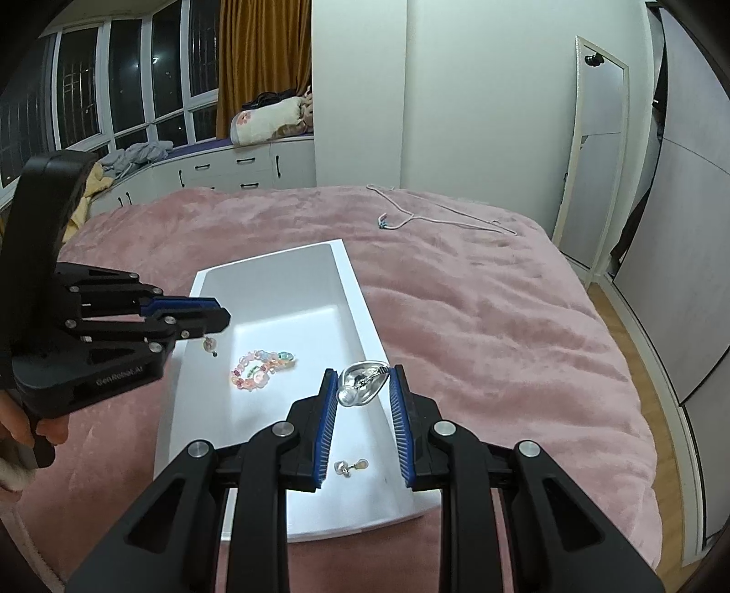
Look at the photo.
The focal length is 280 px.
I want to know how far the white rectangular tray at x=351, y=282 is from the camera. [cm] Around 26.5 cm.
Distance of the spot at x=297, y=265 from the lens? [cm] Around 33.1 cm.
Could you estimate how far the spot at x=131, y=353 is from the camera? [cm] Around 9.5 cm.
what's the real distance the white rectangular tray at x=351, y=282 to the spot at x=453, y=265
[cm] Around 23.5 cm.
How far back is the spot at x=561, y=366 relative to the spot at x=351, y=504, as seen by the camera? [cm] Around 6.7 cm.
